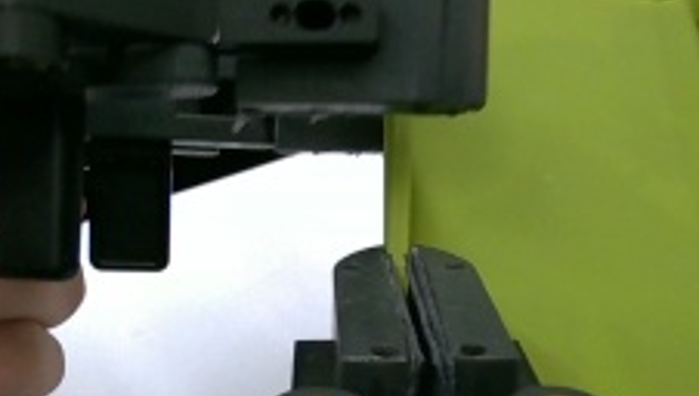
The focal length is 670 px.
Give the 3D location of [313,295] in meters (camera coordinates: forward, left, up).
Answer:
(0.342, 0.018, -0.050)

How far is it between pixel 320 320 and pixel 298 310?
0.014 m

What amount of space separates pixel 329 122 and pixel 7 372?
82mm

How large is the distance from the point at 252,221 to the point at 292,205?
0.029 metres

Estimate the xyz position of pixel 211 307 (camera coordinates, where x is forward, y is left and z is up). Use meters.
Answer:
(0.338, 0.070, -0.056)

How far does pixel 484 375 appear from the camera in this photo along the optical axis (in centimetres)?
7.3

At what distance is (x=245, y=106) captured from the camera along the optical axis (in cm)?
9.7

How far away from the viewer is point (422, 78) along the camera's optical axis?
9.4 cm

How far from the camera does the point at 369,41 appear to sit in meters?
0.092

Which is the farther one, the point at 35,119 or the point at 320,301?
the point at 320,301

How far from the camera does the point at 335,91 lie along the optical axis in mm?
95

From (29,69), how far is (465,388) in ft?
0.209

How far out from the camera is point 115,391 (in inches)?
11.29

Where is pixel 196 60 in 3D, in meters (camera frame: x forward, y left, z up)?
(0.089, 0.020, 0.018)

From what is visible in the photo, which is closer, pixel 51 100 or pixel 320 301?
pixel 51 100

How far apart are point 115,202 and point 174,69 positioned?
8.4 cm

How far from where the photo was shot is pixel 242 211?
43.0cm

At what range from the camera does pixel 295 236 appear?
0.396 meters

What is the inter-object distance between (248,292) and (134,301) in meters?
0.061

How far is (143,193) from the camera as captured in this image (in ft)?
0.536
